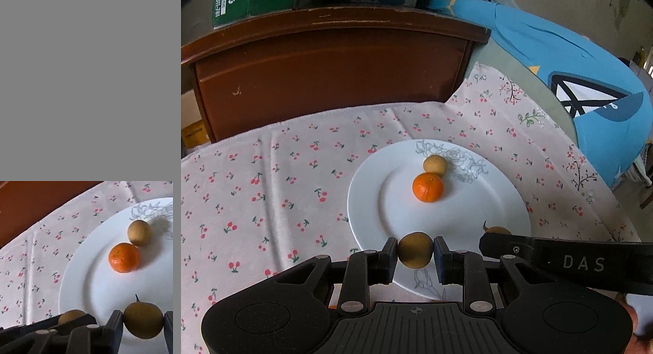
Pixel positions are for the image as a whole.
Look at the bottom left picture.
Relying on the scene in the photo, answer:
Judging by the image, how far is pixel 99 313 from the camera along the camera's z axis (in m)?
0.235

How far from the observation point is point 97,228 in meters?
0.297

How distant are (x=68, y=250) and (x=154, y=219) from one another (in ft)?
0.429

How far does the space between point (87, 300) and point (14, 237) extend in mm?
269

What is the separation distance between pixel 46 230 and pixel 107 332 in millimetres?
317

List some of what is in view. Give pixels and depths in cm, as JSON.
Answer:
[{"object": "small brown fruit", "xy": [139, 232], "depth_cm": 23.7}, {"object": "brown stemmed fruit", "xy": [143, 321], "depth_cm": 13.0}, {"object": "orange mandarin", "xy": [124, 258], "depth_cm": 22.9}]

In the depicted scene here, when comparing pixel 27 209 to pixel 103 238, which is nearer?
pixel 103 238

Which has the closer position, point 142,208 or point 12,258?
point 142,208

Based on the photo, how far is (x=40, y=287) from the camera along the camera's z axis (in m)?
0.322

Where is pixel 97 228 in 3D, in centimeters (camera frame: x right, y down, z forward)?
(1.3, -5.0, 29.7)

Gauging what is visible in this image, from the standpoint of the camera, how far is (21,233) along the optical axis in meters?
0.449

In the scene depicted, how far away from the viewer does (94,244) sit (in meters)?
0.289

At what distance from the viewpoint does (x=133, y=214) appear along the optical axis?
0.277m

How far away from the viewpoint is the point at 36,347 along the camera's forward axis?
82mm

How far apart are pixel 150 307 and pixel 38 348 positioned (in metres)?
0.077

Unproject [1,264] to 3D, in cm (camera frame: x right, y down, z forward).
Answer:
(-16.8, -0.4, 43.2)

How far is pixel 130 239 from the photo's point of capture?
0.244 m

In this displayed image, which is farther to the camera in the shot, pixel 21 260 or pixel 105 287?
pixel 21 260
